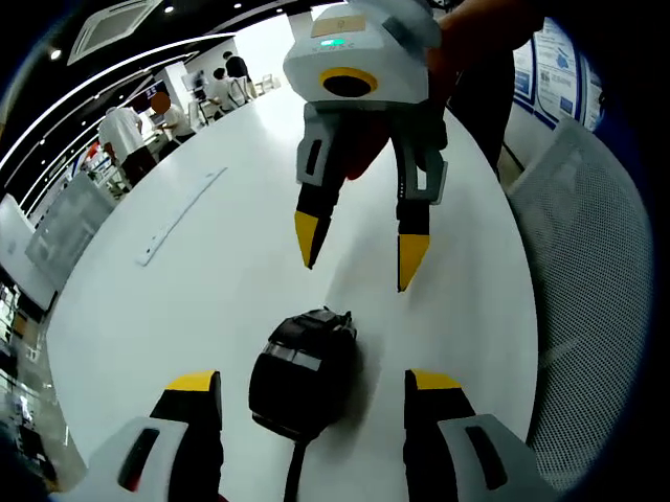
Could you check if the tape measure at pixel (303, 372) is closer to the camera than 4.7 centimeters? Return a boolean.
False
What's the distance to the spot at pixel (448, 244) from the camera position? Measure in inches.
It's roughly 8.6 inches from the lens.
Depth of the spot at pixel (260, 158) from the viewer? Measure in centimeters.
It's roughly 43.4 centimeters from the lens.
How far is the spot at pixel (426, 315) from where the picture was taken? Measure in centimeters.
Looks like 18.1 centimeters.
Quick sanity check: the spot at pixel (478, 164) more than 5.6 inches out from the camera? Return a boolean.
True
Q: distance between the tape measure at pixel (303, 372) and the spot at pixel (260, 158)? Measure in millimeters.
455 millimeters or so.
